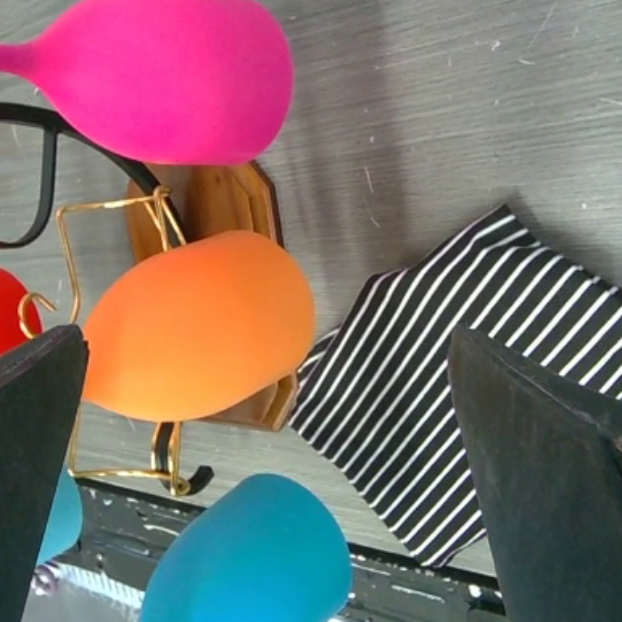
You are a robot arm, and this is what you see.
Would a gripper nudging the wooden tray at 215,199 straight to the image's closest side edge push it right or left?
Options: left | right
left
If the hand sits mid-frame, which side of it, right or left, has more room to spare because of the wooden tray at 215,199?
Options: left | right
right
